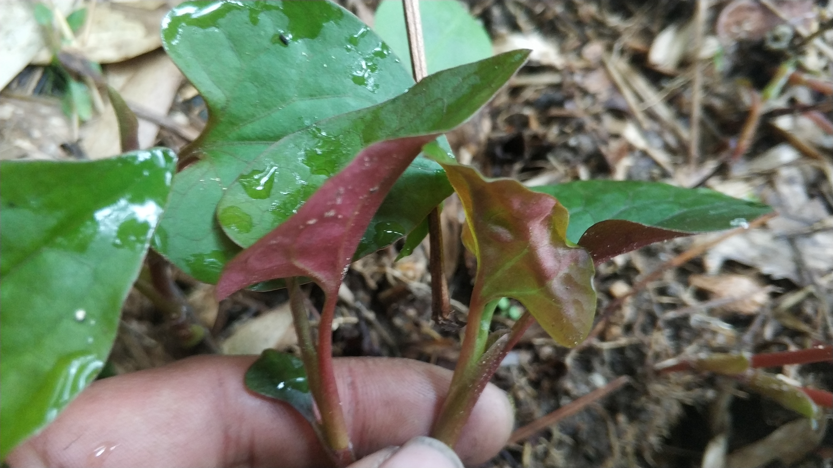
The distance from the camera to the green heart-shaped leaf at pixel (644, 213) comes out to 12.1 centimeters.
